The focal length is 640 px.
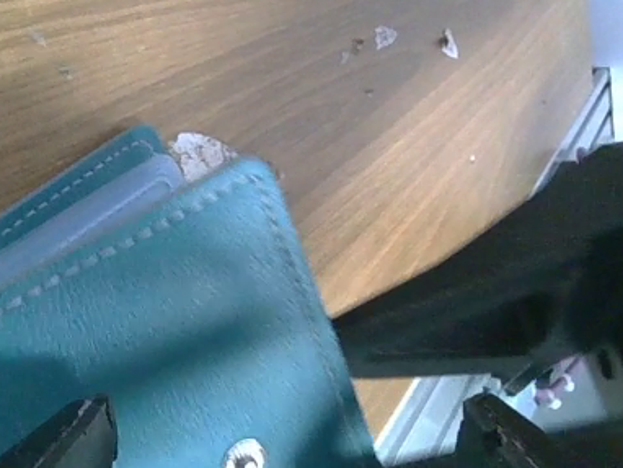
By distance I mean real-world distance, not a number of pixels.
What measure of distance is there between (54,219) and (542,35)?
0.401m

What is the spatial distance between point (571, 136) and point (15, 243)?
0.488m

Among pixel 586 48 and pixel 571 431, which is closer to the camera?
pixel 571 431

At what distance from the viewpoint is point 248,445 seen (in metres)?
0.118

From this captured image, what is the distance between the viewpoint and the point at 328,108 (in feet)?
0.691

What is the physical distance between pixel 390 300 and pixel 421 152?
0.486ft

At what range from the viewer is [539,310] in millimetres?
159

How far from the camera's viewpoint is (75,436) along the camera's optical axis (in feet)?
0.271

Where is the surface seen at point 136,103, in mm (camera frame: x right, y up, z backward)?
(-40, 30, -142)

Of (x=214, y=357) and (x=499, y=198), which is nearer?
(x=214, y=357)

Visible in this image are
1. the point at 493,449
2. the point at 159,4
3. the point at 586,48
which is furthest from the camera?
the point at 586,48

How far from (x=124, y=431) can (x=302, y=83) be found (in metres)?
0.124

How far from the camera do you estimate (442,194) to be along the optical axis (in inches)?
11.72

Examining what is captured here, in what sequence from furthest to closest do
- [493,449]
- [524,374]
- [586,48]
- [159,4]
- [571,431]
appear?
[586,48] → [524,374] → [159,4] → [571,431] → [493,449]

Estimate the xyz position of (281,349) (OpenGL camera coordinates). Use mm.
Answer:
(-6, -21, -117)

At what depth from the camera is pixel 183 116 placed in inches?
6.11

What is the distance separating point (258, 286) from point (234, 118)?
0.072 metres

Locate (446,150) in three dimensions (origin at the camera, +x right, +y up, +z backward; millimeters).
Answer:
(62, 39, -297)

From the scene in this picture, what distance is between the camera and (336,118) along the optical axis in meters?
0.216

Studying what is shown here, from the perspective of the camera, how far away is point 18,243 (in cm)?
11.0

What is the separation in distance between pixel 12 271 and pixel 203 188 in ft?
0.109

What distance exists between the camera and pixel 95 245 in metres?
0.098

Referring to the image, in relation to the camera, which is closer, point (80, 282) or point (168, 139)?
point (80, 282)
